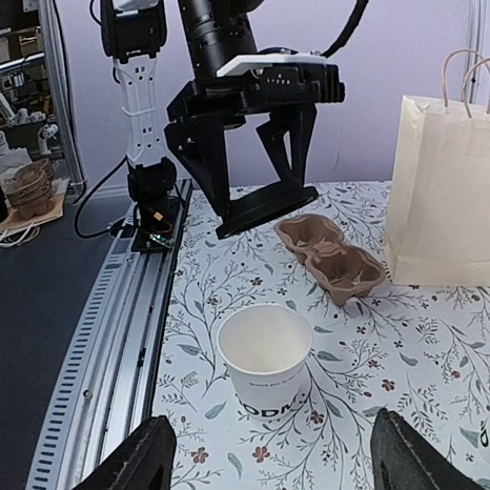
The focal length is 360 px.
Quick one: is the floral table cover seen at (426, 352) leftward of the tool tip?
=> No.
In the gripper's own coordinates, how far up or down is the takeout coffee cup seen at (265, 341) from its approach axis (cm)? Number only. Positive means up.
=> -15.2
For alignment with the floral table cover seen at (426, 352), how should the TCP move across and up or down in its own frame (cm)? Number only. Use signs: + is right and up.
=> [20.9, -21.3]
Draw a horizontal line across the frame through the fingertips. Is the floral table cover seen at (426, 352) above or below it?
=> Above.
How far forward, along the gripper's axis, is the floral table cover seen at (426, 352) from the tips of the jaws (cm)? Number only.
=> 26.2
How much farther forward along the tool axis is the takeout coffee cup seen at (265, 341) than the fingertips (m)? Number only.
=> 0.226
